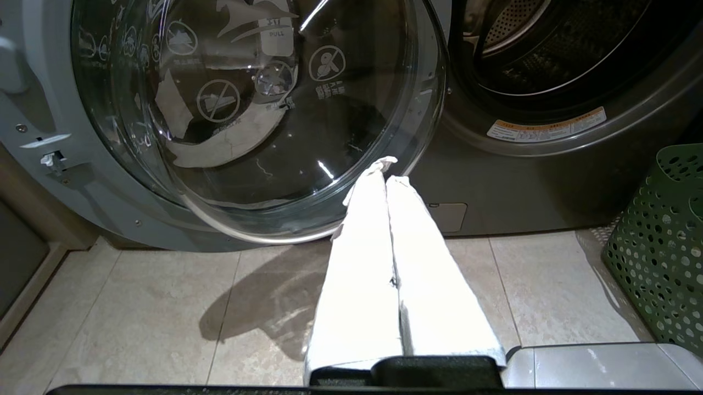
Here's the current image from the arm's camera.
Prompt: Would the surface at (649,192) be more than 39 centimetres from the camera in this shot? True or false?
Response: True.

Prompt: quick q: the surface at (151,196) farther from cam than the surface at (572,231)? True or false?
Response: False.

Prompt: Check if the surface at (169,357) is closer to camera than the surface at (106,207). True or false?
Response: False.

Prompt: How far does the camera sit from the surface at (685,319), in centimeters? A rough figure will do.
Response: 69 centimetres.

